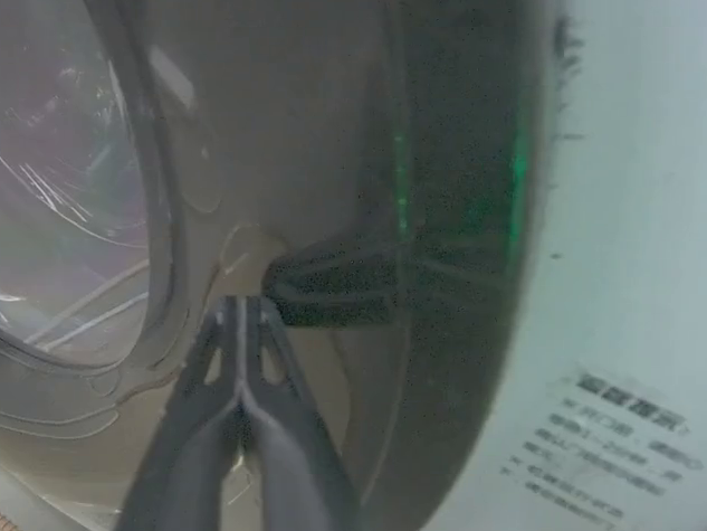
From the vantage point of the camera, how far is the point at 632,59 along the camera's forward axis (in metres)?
0.094

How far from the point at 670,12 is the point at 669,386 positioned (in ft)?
0.234

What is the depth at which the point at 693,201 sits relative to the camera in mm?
102

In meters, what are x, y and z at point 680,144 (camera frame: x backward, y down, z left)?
(-0.098, -0.019, -0.051)

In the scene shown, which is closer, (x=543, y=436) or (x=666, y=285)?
(x=666, y=285)

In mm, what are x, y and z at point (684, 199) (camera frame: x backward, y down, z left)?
(-102, -11, -53)

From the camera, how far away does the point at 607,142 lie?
10.2 cm

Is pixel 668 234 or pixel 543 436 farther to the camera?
pixel 543 436

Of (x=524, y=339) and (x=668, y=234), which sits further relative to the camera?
(x=524, y=339)

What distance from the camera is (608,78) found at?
97mm

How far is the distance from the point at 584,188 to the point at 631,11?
2.9 cm

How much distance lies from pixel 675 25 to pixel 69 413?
26.9 cm

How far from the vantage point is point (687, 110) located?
0.095m

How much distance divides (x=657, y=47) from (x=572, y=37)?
1.2 centimetres

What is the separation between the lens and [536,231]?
113 millimetres

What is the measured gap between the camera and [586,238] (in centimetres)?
11.3

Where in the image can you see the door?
[55,141]

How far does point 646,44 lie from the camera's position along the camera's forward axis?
0.092 meters
